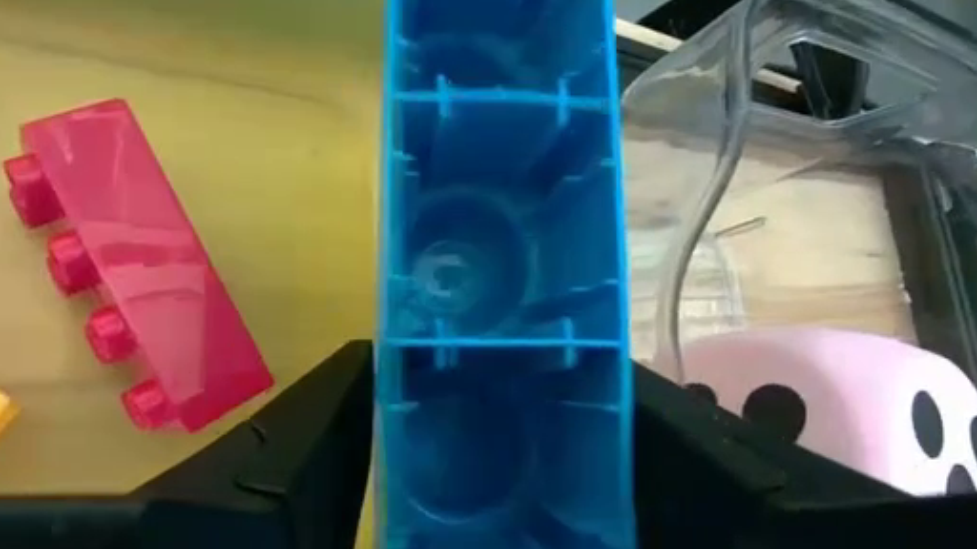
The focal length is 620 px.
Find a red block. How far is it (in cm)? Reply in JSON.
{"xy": [88, 182], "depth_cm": 11.1}
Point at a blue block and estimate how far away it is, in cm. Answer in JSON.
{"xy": [504, 494], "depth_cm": 10.7}
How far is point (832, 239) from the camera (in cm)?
31.1
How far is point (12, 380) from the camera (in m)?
0.127
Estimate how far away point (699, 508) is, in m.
0.066
